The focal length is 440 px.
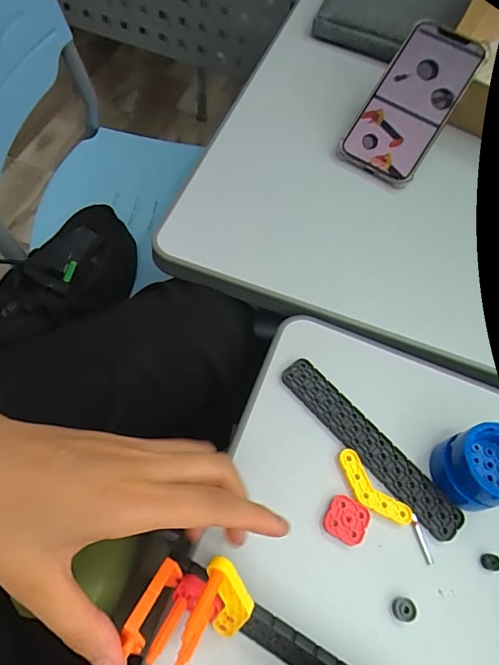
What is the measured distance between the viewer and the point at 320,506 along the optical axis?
0.915 ft

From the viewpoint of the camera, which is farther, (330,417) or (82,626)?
(330,417)

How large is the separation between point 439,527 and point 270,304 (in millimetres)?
201

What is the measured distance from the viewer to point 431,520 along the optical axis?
0.282 meters

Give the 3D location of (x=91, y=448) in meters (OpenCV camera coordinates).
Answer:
(-0.075, 0.055, 0.208)

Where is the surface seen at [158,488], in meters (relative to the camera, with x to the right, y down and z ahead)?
(-0.042, 0.072, 0.200)

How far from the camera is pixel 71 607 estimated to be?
0.625 feet

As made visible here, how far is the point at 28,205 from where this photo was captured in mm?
1153

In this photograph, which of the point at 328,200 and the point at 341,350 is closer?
the point at 341,350

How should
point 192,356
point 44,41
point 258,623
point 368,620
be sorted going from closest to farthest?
point 258,623 < point 368,620 < point 192,356 < point 44,41

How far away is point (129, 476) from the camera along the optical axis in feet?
0.652

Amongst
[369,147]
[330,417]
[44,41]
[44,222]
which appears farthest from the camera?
[44,222]

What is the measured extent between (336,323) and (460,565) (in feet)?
0.604

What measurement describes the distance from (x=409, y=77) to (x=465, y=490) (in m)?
0.420

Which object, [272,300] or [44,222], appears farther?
[44,222]

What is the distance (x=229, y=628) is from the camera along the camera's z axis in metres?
0.229

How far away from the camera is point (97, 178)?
102.0cm

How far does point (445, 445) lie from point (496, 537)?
65 millimetres

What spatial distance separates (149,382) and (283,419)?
4.31 inches

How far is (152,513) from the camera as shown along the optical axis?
0.633ft

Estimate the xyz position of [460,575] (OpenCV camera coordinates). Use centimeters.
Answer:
(13.1, 15.2, 27.2)

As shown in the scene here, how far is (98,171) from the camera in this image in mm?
999

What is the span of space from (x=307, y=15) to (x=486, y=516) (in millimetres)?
754
